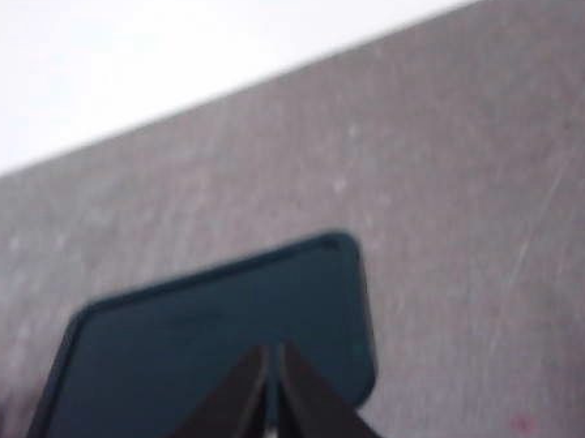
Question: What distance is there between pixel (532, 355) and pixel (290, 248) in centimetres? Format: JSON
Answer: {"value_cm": 20.1}

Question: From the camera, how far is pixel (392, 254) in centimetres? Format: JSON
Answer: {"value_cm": 44.7}

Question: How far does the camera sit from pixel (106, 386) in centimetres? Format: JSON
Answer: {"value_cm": 44.9}

